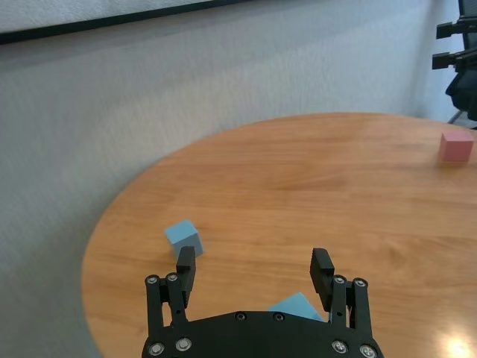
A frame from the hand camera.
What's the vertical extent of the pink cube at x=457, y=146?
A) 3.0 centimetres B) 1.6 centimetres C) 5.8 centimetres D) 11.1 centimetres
A

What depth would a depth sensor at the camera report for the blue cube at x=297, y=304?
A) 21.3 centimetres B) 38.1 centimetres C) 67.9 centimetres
A

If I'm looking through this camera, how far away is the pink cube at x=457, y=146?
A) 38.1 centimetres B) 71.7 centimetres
A

